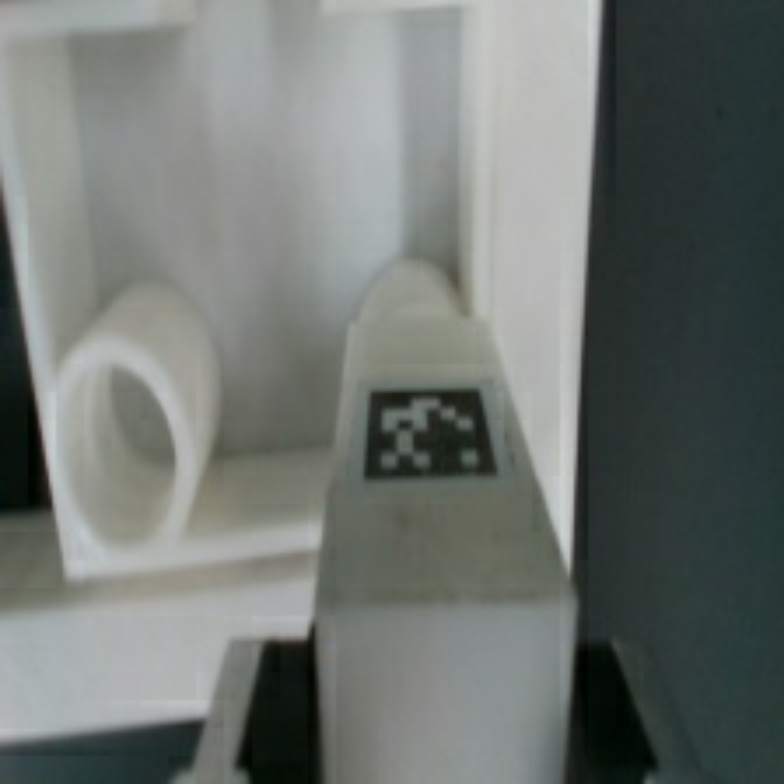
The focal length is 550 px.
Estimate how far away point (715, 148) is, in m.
0.147
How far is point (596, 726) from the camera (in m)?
0.078
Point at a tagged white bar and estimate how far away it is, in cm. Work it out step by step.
Pixel: (435, 526)
Edge pixels: (323, 549), (558, 549)
Size in the image = 558 - 323 = 235 px
Real size ≈ 3.0 cm
Depth = focal length * real size / size in the image = 550 * 3.0 / 235 = 7.0 cm
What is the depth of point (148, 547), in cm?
13.2
